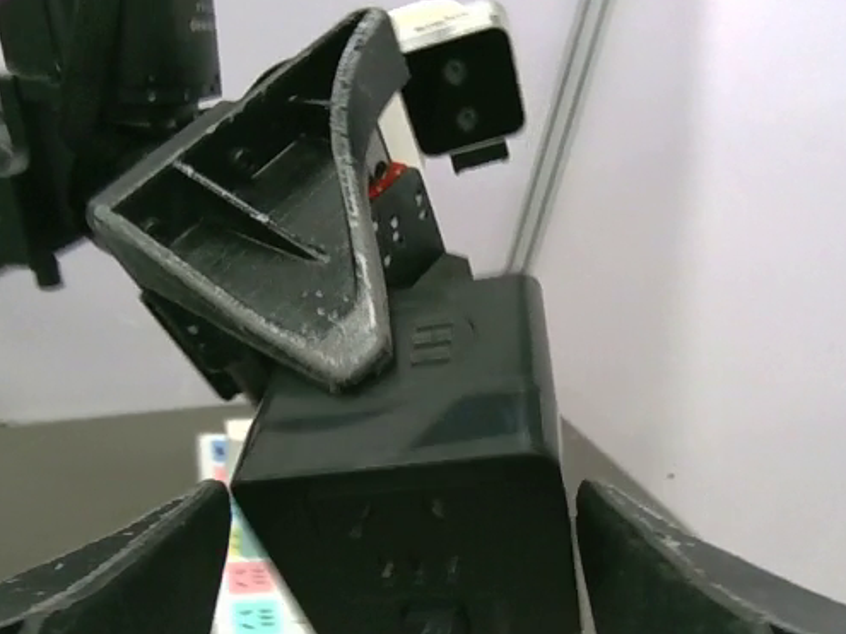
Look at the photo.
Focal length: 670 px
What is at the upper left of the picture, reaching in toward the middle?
Part of a black robot arm
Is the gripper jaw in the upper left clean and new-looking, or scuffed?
Scuffed along its edges
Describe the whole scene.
A black, boxy plastic object sits between two dark gripper fingers at the bottom of the view, while another black robot gripper reaches in from the upper left. A small camera-like device with a black face is mounted near the top. Behind them are pale walls, a dull grey-brown surface and a strip with coloured squares.
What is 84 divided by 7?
12
